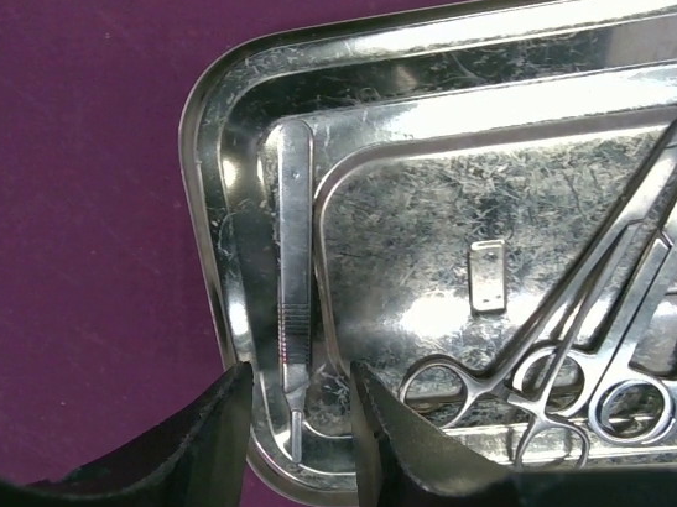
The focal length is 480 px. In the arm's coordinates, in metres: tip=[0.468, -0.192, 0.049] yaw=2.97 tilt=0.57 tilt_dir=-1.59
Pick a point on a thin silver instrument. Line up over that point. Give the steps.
Thin silver instrument: at (293, 163)
Spot straight below the gripper: (312, 334)
Offset right in the picture ≈ -0.005 m
Offset up in the picture ≈ 0.060 m
Picture right, in the arm's axes = (cos(yaw), sin(yaw)) = (cos(2.97), sin(2.97)) = (-0.985, 0.171)
Picture up, in the arm's axes = (-sin(yaw), cos(yaw)) = (-0.171, -0.985)
Move = offset right * picture right + offset up * picture up = -0.005 * (-0.985, 0.171) + 0.060 * (-0.171, -0.985) = (-0.005, -0.060) m
New position = tip + move = (0.468, -0.192) + (-0.005, -0.060) = (0.463, -0.252) m
Length of the move = sqrt((-0.005)^2 + (-0.060)^2) = 0.060 m
Lined up before the move (within 0.02 m)? 0.060 >= 0.02, so no
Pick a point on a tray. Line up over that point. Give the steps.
Tray: at (482, 130)
Spot straight below the gripper: (312, 334)
Offset right in the picture ≈ 0.054 m
Offset up in the picture ≈ 0.071 m
Picture right, in the arm's axes = (cos(yaw), sin(yaw)) = (cos(2.97), sin(2.97)) = (-0.985, 0.171)
Picture up, in the arm's axes = (-sin(yaw), cos(yaw)) = (-0.171, -0.985)
Move = offset right * picture right + offset up * picture up = 0.054 * (-0.985, 0.171) + 0.071 * (-0.171, -0.985) = (-0.065, -0.061) m
New position = tip + move = (0.468, -0.192) + (-0.065, -0.061) = (0.403, -0.253) m
Length of the move = sqrt((-0.065)^2 + (-0.061)^2) = 0.089 m
Lined up before the move (within 0.02 m)? 0.089 >= 0.02, so no
